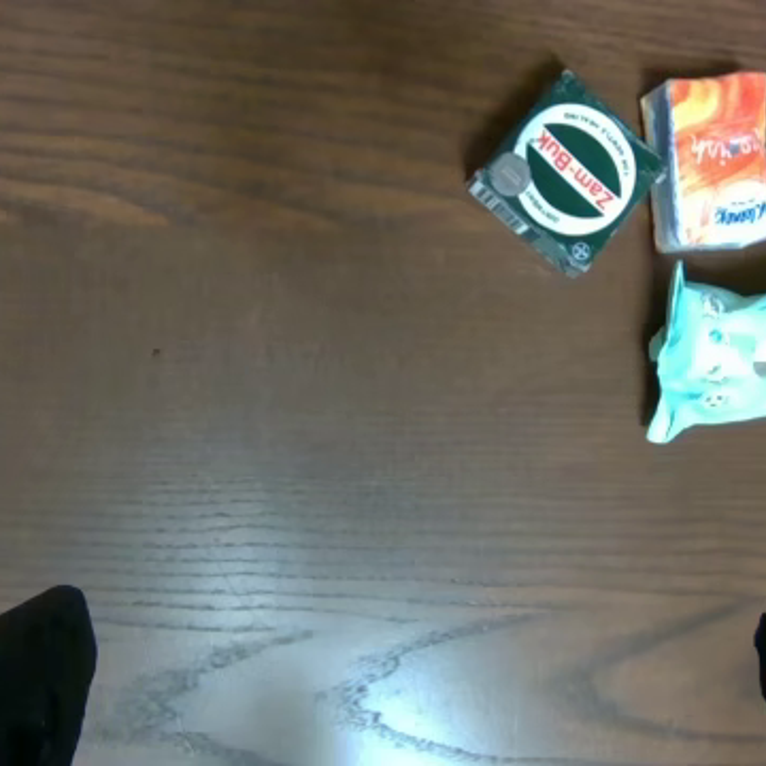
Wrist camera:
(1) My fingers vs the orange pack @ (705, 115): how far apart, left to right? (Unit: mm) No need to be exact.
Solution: right 124
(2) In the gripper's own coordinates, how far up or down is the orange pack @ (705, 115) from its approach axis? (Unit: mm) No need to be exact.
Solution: up 45
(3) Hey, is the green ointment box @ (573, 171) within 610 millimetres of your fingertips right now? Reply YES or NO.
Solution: YES
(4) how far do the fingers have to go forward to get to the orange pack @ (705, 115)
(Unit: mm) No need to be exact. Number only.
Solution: 248
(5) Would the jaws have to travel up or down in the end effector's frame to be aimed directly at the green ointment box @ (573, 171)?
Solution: up
